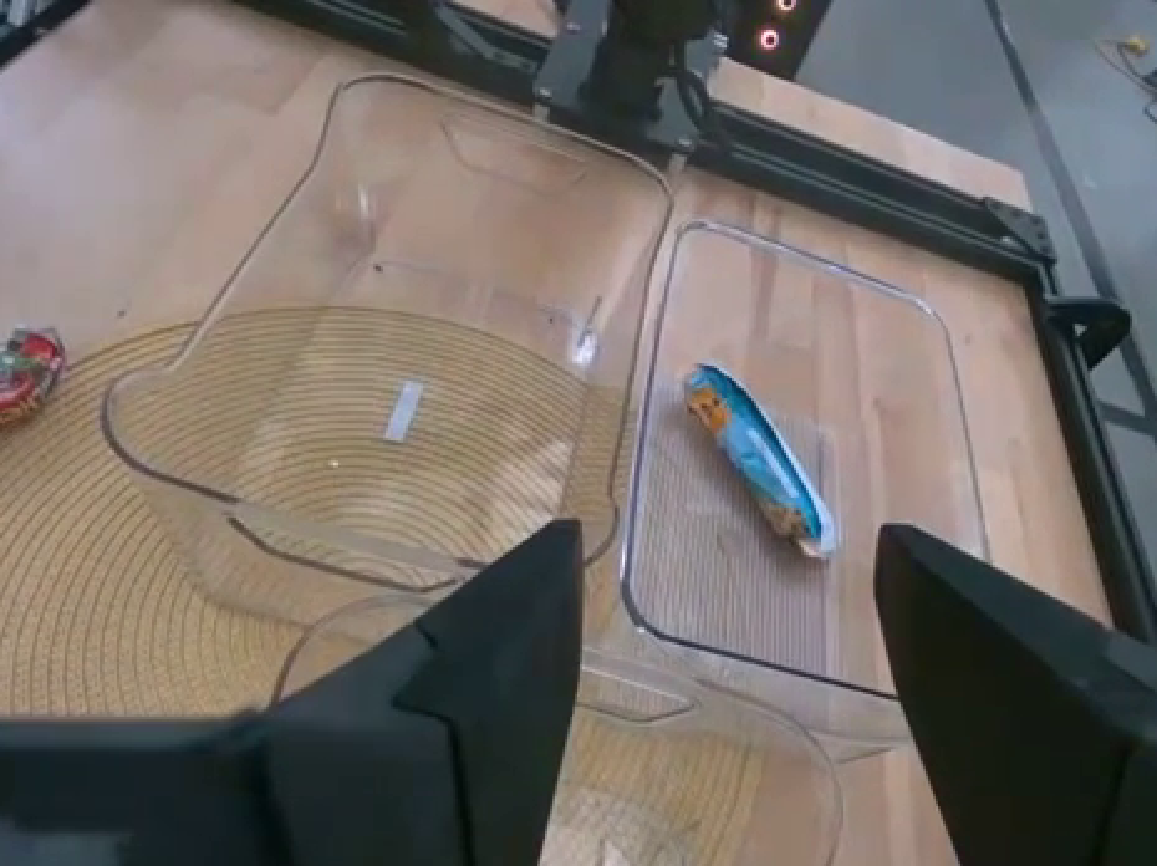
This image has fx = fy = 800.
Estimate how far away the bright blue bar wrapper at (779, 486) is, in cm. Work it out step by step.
Physical size ≈ 12.5 cm
Edge pixels: (697, 367), (827, 555)
Size in pixels = √((827 - 697)² + (555 - 367)²) = 229 px
Distance from the camera = focal length × physical size / size in pixels = 800 × 12.5 / 229 = 43.7 cm
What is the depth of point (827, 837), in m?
0.35
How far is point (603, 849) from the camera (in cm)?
31.6
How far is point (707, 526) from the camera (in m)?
0.42
